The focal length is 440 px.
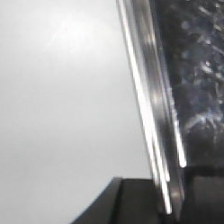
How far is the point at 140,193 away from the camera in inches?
4.37

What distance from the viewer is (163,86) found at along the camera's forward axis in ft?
0.53

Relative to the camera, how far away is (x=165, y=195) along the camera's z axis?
0.362 feet

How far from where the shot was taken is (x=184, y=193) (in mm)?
110

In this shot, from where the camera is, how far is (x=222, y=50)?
0.535 feet

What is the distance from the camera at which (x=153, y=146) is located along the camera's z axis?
14.5 centimetres

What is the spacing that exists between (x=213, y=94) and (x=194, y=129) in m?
0.01

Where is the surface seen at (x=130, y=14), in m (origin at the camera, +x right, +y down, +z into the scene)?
(0.007, -0.036, 0.162)

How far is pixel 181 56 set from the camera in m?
0.16

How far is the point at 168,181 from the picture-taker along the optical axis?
0.12m

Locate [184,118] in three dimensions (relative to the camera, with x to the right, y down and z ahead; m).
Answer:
(0.027, 0.002, 0.163)

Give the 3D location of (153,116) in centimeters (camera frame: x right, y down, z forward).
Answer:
(1.5, 0.2, 15.8)

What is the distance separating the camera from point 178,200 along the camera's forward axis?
108 mm
